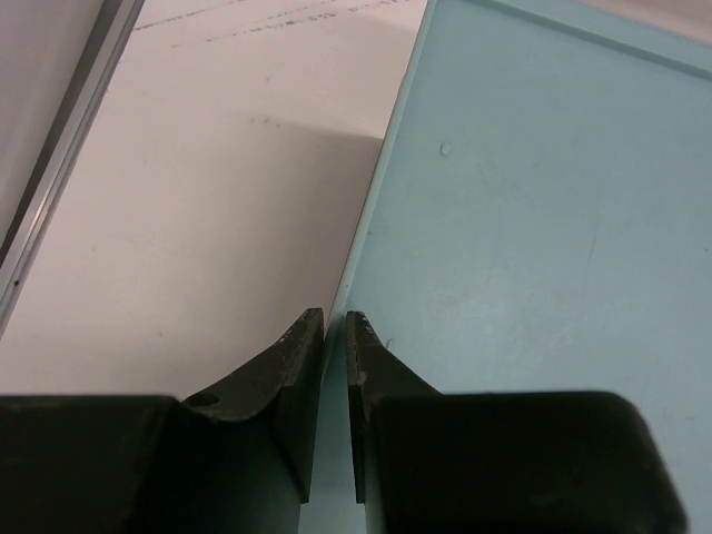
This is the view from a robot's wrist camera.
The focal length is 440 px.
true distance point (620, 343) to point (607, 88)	4.3 inches
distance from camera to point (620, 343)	6.7 inches
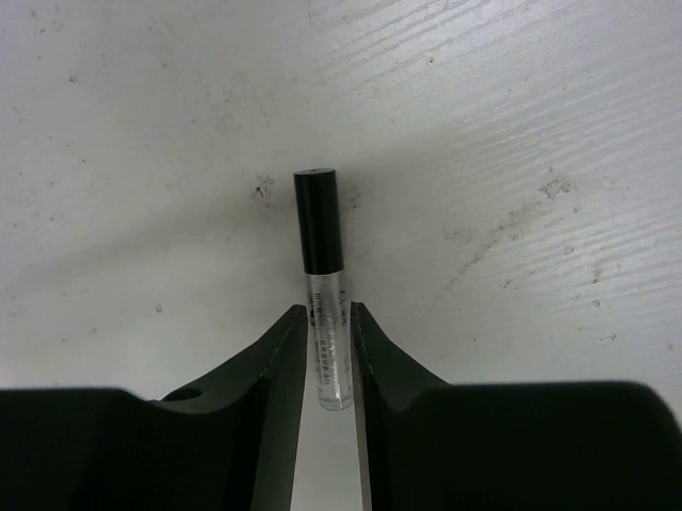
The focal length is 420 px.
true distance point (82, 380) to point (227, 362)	5.7 inches
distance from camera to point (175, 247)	6.4 inches
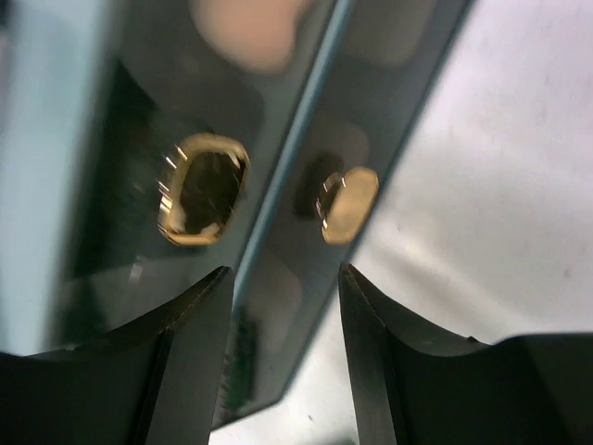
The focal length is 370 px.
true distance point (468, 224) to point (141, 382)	6.6 inches
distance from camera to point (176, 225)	5.1 inches
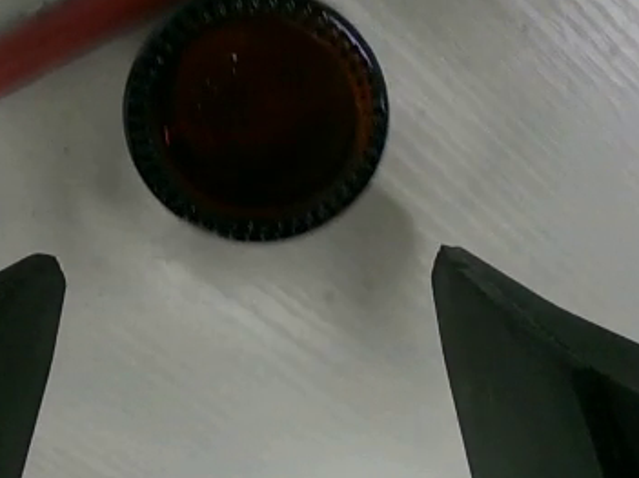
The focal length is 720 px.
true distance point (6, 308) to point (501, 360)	3.1 inches
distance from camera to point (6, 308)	4.6 inches
